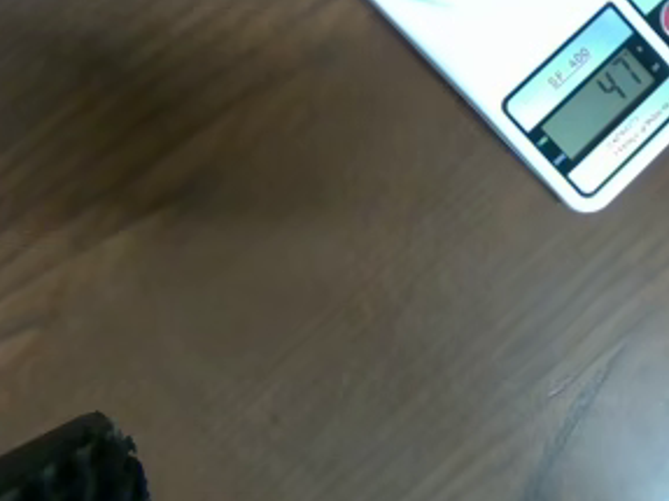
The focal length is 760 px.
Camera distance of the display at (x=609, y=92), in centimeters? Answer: 30.5 centimeters.
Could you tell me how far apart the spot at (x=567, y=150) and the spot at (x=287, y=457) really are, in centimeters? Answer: 17.5 centimeters.
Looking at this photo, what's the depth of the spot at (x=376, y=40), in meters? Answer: 0.342 meters.
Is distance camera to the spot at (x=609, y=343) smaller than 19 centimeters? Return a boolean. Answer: False
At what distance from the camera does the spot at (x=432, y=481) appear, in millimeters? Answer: 324 millimeters.
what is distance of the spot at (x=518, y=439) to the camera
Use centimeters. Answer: 31.9 centimeters.
